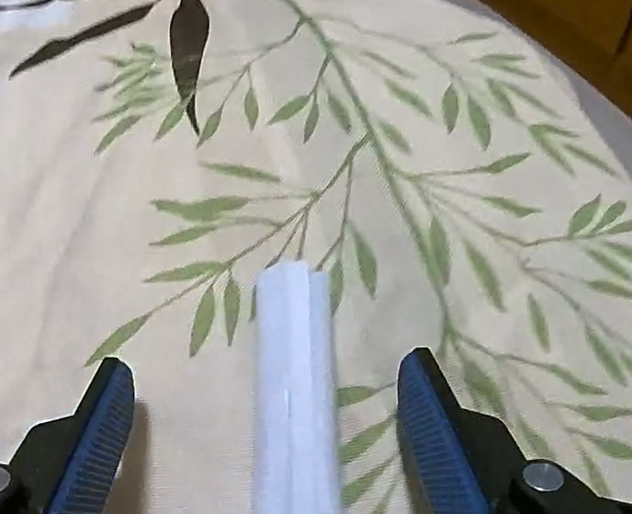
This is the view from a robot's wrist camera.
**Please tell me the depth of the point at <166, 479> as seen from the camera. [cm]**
Approx. 11.7 cm.

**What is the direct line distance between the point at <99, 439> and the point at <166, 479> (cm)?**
Approx. 3.0 cm.

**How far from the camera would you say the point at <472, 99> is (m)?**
Approx. 0.201 m.

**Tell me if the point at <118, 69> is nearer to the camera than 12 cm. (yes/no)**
No.

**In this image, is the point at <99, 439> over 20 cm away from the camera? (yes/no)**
No.

